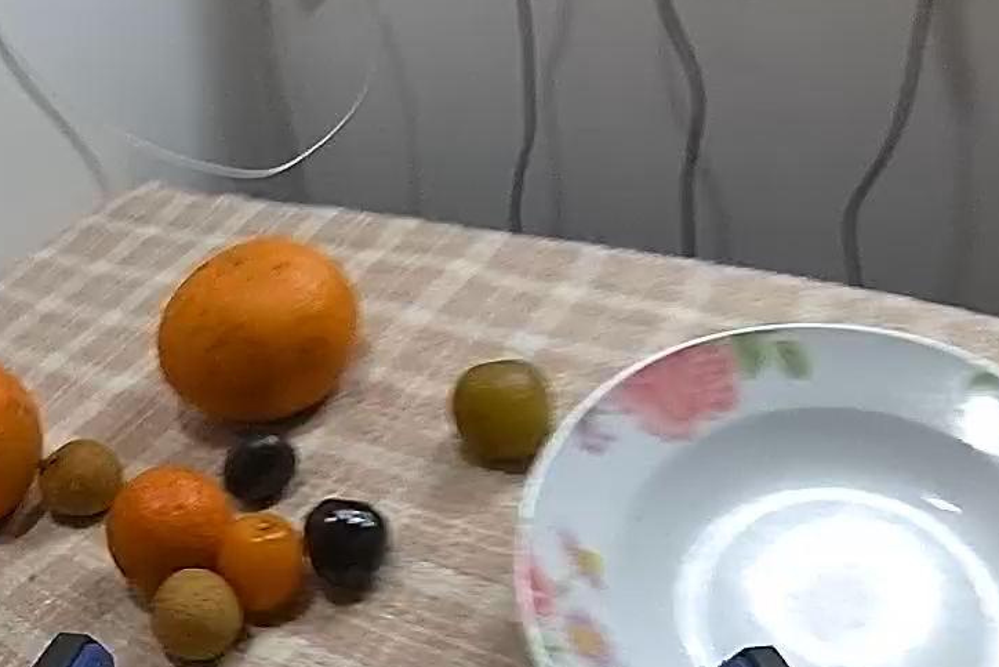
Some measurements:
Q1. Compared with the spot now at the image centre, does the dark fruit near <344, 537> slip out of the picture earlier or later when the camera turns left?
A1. Later.

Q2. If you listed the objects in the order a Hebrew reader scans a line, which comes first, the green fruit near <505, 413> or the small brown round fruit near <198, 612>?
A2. The green fruit.

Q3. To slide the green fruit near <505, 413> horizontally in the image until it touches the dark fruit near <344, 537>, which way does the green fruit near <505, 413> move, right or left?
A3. Left.

